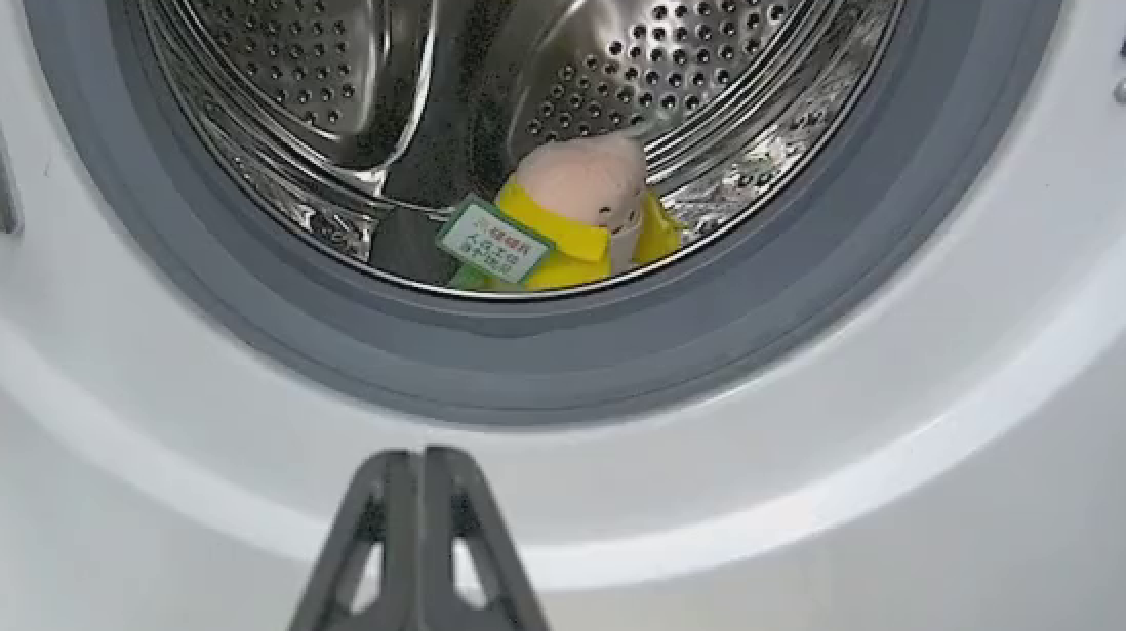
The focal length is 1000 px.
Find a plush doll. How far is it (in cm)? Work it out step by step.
Position in the image: (583, 224)
Edge pixels: (456, 255), (647, 185)
Size in pixels = sqrt((647 - 456)**2 + (255 - 185)**2) = 203 px
Actual size ~ 10.6 cm
Distance from the camera = focal length * actual size / size in pixels = 1000 * 10.6 / 203 = 52.2 cm
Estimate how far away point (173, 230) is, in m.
0.38
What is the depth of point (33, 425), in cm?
41.1
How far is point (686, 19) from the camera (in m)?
0.67
